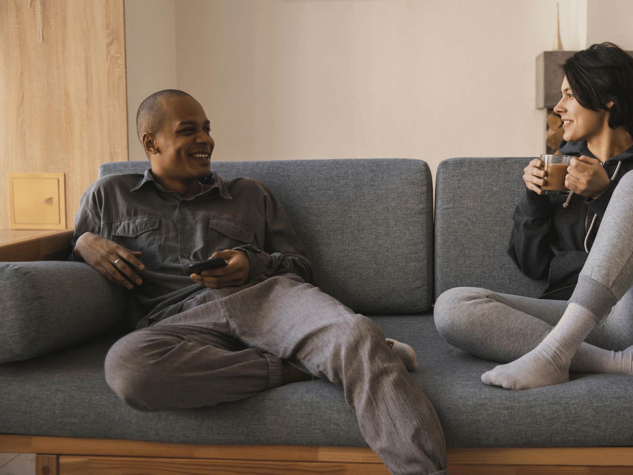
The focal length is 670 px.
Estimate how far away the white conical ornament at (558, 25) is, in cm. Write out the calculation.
Edge pixels: (559, 0), (559, 50)
True span ≈ 28.2 cm
Span in pixels = 50 - 0 = 50 px
Distance = focal length * true span / span in pixels = 670 * 28.2 / 50 = 377.9 cm
